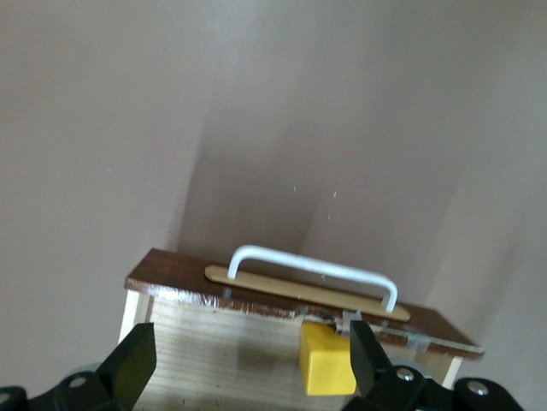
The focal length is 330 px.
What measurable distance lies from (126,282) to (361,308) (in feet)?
0.692

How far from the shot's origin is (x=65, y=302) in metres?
0.456

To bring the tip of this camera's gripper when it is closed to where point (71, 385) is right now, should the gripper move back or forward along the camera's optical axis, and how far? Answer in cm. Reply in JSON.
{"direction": "back", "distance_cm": 6.3}

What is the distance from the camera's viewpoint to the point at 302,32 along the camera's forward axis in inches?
15.50

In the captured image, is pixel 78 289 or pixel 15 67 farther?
pixel 78 289

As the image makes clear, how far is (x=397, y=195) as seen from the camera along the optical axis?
17.93 inches

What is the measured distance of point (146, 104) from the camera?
40.0cm

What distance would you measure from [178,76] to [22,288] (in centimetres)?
35.4

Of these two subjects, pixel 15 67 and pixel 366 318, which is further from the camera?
pixel 15 67

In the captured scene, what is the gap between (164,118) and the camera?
0.405 metres

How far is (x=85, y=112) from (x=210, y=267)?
25.4 cm

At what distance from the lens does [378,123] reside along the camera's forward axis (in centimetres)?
42.8

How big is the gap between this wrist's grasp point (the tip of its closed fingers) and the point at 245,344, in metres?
0.210

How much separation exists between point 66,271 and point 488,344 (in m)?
0.652

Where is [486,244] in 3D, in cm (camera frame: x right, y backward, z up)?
(31.4, -48.7, -5.6)

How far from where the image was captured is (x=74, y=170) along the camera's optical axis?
1.353ft

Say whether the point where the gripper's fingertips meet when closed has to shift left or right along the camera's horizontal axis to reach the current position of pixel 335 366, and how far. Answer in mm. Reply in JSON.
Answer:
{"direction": "right", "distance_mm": 67}

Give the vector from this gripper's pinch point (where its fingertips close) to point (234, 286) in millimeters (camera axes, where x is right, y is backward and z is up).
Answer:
(-26, -130, -11)

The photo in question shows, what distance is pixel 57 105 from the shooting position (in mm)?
391

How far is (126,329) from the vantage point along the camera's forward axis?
11.30 inches

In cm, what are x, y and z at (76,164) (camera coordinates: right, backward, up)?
(-24.9, -41.1, 5.2)

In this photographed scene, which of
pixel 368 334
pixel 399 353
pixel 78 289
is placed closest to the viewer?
pixel 368 334

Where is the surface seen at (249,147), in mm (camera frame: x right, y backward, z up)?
(-33, -423, 75)

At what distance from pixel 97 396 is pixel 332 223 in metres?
0.387

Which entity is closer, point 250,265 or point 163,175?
point 163,175

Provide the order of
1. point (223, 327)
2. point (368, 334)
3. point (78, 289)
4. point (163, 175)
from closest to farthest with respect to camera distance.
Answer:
point (368, 334), point (223, 327), point (163, 175), point (78, 289)

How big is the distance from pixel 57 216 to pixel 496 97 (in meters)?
0.594
